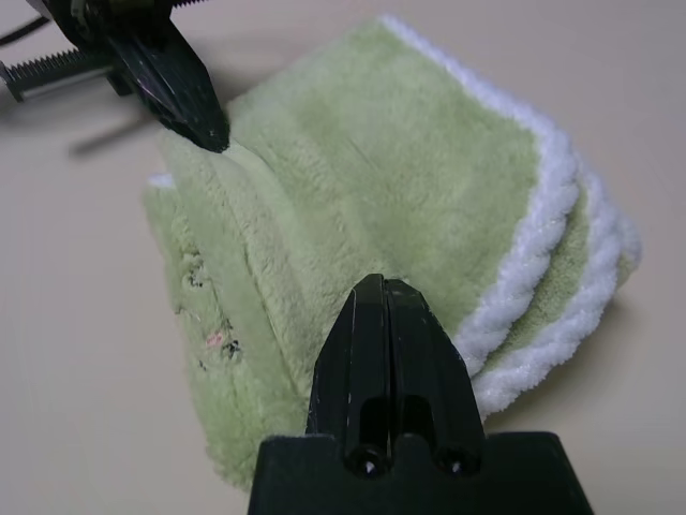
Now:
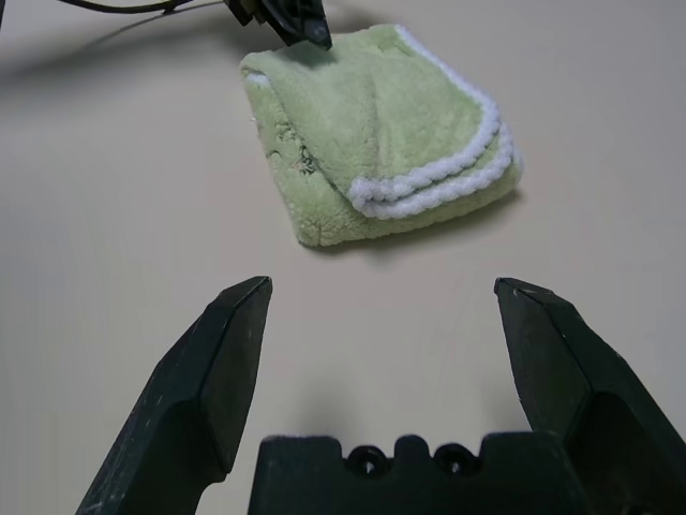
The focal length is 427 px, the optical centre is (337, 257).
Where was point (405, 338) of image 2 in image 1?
out of view
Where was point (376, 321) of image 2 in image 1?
out of view
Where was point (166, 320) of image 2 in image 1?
out of view
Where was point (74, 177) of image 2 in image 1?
out of view
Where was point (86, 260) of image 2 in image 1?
out of view
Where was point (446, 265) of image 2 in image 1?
hidden
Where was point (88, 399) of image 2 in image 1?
out of view
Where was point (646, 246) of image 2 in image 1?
out of view
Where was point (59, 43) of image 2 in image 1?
out of view
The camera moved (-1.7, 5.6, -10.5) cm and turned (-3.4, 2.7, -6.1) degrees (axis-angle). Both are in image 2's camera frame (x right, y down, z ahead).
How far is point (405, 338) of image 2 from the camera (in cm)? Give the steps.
Same point in image 1: out of view, so can't triangulate
Depth: about 19.7 cm
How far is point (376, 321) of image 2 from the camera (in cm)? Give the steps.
Same point in image 1: out of view, so can't triangulate
Depth: about 20.1 cm
